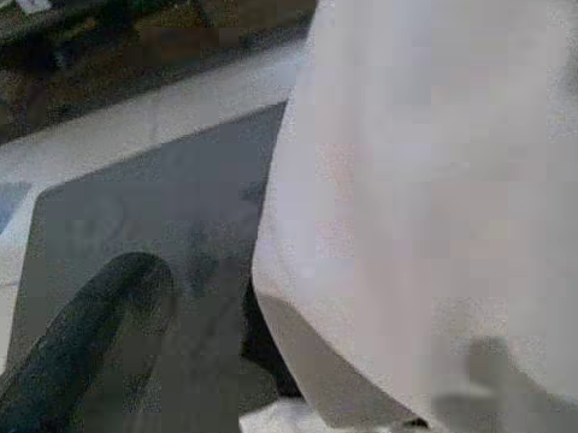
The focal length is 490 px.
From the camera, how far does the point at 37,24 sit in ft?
3.34

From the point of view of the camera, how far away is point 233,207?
52.5 centimetres

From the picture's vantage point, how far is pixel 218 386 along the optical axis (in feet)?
1.39

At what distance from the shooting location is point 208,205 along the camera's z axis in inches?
21.30

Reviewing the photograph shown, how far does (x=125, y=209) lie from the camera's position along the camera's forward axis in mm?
590

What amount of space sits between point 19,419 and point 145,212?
0.54 metres

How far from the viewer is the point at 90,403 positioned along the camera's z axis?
65 mm

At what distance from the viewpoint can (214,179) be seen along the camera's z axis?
56.0 centimetres

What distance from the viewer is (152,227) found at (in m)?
0.56

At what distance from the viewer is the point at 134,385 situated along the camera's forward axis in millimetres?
79

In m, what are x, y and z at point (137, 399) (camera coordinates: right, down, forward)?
(-0.026, 0.031, 0.082)

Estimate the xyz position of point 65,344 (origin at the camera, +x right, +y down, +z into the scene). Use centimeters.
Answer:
(-3.2, 1.8, 6.8)

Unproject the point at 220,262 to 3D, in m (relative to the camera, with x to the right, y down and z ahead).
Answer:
(-0.069, 0.046, 0.492)
